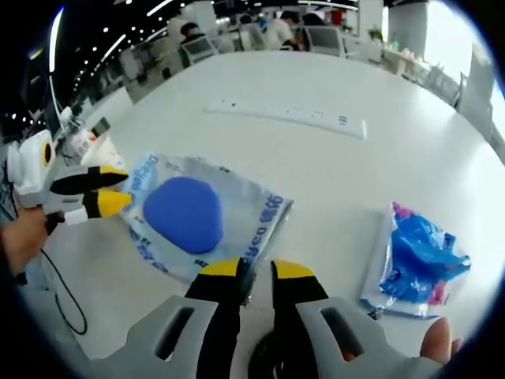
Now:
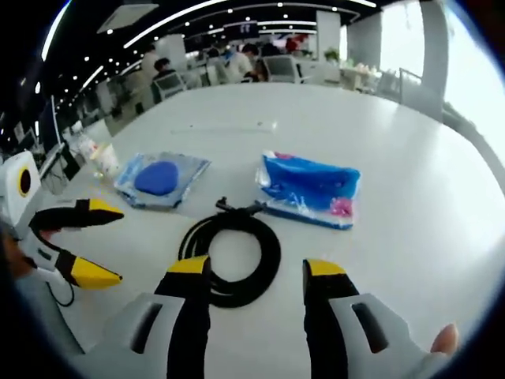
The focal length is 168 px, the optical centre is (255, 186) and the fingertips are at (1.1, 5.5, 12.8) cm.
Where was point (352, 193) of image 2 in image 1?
[451, 277]
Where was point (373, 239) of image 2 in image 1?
out of view
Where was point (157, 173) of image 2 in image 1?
[182, 199]
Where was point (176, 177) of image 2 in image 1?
[218, 218]
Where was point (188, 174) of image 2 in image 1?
[241, 217]
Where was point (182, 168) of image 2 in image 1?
[229, 202]
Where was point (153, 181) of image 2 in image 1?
[176, 216]
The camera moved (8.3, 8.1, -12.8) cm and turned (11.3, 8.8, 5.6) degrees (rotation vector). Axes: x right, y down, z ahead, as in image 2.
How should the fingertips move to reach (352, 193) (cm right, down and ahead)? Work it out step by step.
In image 1: (451, 277)
Lens distortion: too large to triangulate
Depth by eye: about 19.7 cm
Right of the camera: about 12.9 cm
Down from the camera: about 1.0 cm
Offset = (right, down, depth) - fingertips = (12.9, 1.0, 19.7) - (1.1, 5.5, 12.8) = (11.8, -4.5, 6.9) cm
If I closed now, would that point be between the fingertips? no
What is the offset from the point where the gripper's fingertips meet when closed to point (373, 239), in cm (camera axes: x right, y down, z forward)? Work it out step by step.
In image 1: out of view, so can't triangulate
Depth by eye: about 16.4 cm
Right of the camera: about 14.7 cm
Down from the camera: about 6.7 cm
Offset = (right, down, depth) - fingertips = (14.7, 6.7, 16.4) - (1.1, 5.5, 12.8) = (13.6, 1.2, 3.6) cm
If I closed now, would that point be between the fingertips? no
